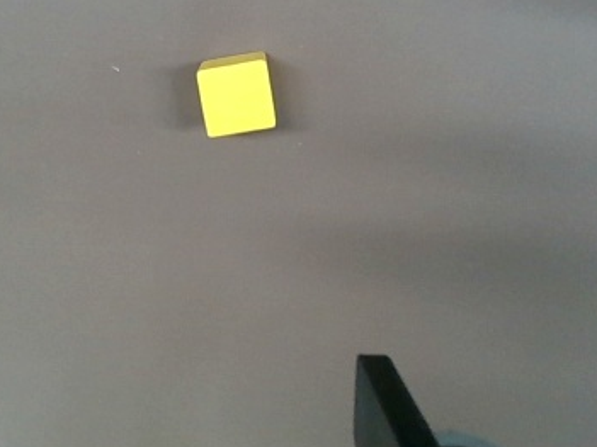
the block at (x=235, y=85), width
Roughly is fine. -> 5 centimetres
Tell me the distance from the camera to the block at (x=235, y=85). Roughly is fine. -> 46 centimetres
